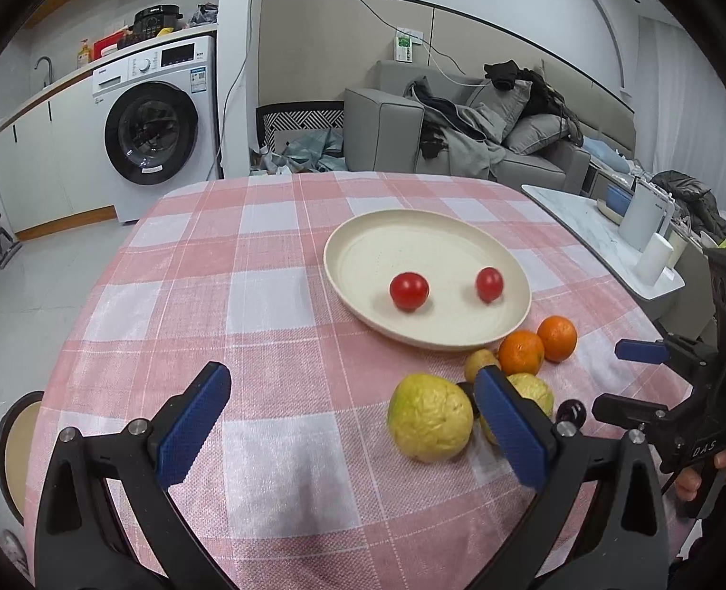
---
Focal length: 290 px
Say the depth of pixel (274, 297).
245 millimetres.

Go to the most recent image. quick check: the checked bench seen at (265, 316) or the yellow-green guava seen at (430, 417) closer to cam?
The yellow-green guava.

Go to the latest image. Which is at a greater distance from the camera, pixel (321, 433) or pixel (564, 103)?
Pixel (564, 103).

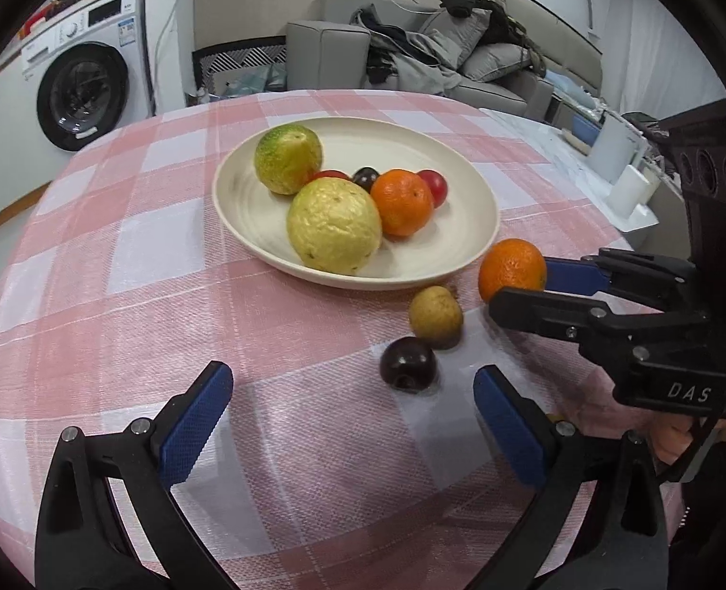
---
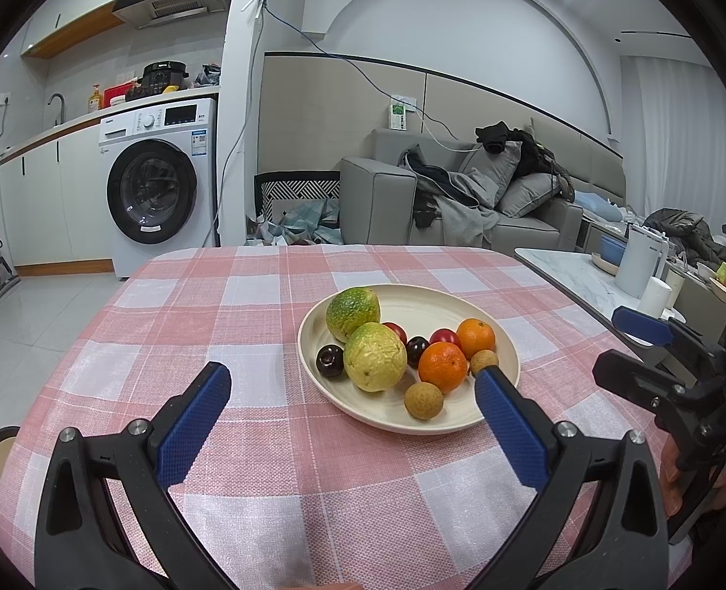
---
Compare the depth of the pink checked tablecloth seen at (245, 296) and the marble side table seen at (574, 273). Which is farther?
The marble side table.

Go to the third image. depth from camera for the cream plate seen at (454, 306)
316 millimetres.

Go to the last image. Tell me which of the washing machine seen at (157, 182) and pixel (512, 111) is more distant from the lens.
Pixel (512, 111).

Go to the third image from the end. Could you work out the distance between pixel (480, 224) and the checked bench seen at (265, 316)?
315 millimetres.

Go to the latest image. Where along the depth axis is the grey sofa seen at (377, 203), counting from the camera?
1078 millimetres.

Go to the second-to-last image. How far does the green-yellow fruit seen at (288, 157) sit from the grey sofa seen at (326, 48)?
925 millimetres.

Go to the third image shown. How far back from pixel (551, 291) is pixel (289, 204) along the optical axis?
1263 millimetres.

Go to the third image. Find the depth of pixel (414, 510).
138 millimetres.

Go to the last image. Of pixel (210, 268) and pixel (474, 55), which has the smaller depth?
Pixel (210, 268).

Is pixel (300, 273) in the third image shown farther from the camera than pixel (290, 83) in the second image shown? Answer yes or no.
No.

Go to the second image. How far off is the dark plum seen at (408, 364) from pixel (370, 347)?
28 millimetres.

